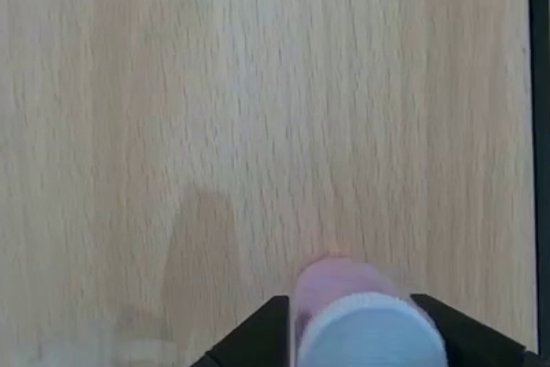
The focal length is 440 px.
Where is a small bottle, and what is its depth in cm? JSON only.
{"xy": [370, 347], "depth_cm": 7.3}
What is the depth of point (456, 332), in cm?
8.4
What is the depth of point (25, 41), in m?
0.122
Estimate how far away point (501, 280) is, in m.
0.139
